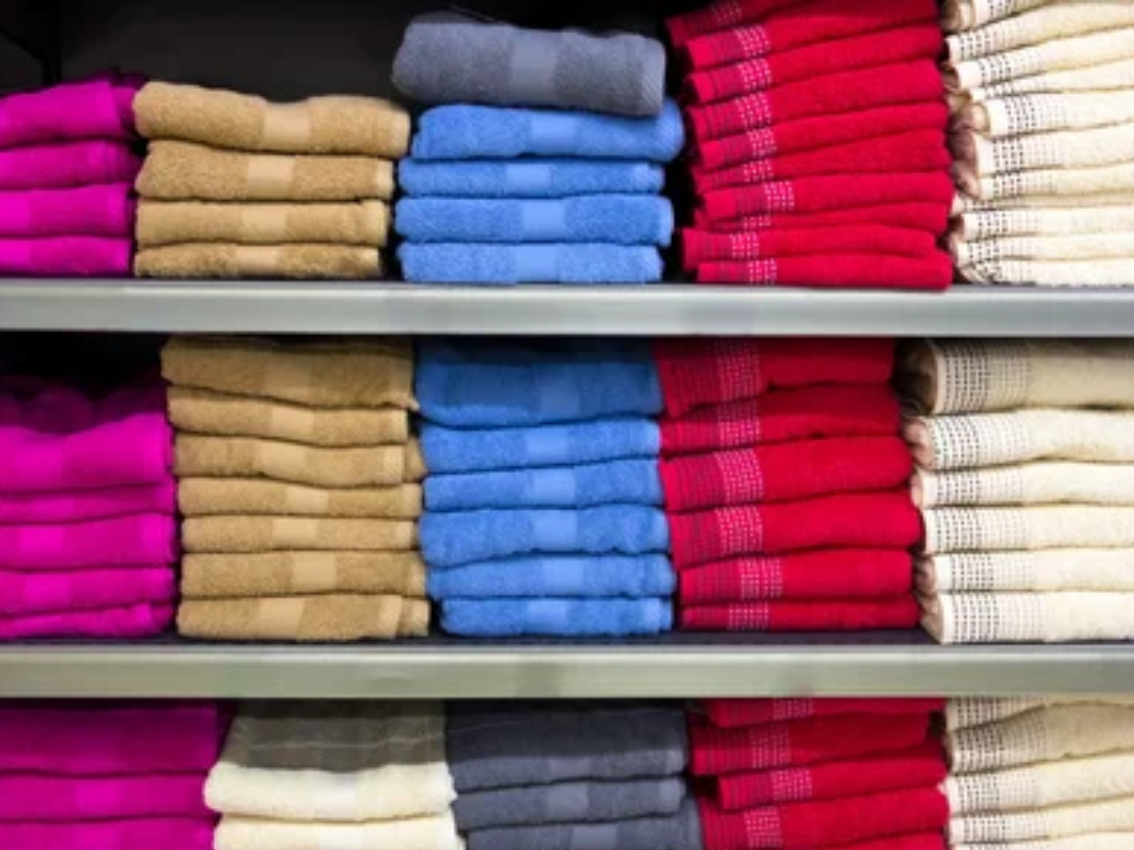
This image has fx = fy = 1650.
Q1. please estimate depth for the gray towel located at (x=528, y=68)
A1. Relative to the camera, the gray towel located at (x=528, y=68) sits at a depth of 1.782 m.

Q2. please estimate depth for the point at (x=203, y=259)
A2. Relative to the camera, the point at (x=203, y=259) sits at a depth of 1.803 m.

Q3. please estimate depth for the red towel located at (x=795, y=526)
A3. Relative to the camera, the red towel located at (x=795, y=526) sits at a depth of 1.907 m.

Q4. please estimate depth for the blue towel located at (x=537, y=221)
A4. Relative to the camera, the blue towel located at (x=537, y=221) sits at a depth of 1.815 m.

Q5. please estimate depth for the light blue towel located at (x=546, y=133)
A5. Relative to the camera, the light blue towel located at (x=546, y=133) sits at a depth of 1.805 m.

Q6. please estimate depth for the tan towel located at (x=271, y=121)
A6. Relative to the camera, the tan towel located at (x=271, y=121) sits at a depth of 1.803 m.

